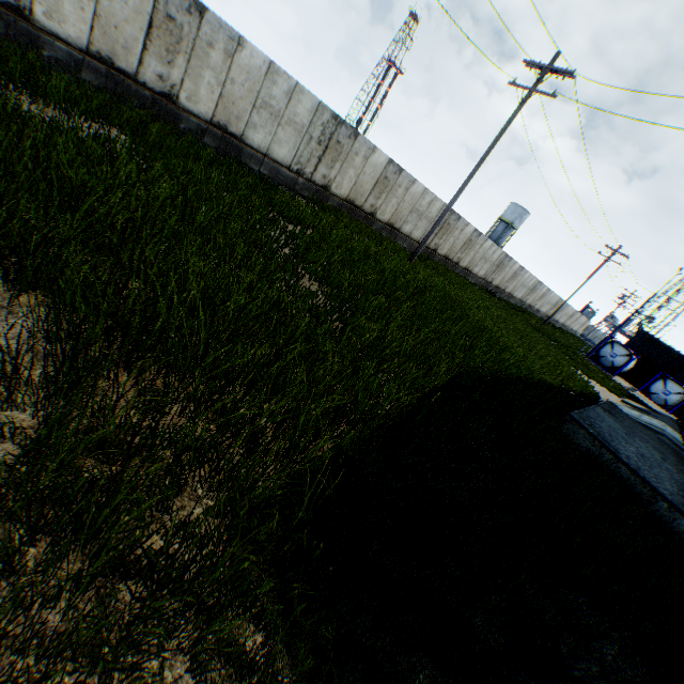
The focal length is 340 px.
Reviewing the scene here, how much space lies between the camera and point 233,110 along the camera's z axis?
1268cm

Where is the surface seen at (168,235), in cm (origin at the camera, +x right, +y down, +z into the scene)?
(-246, -150, 484)

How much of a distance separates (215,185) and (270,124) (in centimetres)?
737

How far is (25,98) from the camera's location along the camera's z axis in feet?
23.0

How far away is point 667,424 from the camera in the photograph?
2009 centimetres

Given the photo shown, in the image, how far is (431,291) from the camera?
43.2 ft

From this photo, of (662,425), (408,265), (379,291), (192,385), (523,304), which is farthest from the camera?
(523,304)

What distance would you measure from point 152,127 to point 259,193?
319cm

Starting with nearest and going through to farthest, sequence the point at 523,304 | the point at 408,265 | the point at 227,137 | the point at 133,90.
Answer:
the point at 133,90 → the point at 227,137 → the point at 408,265 → the point at 523,304

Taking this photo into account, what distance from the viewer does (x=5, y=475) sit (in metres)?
2.04

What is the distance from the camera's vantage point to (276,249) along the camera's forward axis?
24.3 ft

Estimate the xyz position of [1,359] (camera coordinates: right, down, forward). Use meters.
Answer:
(-2.55, 0.13, 2.56)

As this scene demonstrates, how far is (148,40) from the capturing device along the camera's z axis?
10.3 meters

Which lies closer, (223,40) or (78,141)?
(78,141)

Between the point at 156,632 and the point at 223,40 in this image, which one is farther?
the point at 223,40

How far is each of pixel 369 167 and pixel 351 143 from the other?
1.70m

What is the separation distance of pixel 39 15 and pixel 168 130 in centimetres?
361

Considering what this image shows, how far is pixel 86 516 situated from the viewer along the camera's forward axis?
6.86 ft

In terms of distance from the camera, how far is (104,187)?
492cm

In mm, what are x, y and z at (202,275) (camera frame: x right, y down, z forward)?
(-1845, -883, 4523)

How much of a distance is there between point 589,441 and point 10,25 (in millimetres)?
17854

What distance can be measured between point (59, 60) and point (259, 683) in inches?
577

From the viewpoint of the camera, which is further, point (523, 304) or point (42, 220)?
point (523, 304)
